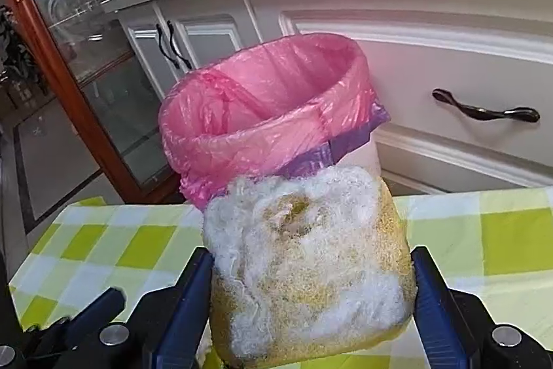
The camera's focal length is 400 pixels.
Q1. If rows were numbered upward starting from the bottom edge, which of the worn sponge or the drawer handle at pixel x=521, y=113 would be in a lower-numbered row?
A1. the worn sponge

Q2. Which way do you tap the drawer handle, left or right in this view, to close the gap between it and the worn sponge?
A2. left

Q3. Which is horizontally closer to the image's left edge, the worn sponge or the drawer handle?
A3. the worn sponge

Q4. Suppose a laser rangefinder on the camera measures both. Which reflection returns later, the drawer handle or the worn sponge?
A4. the drawer handle

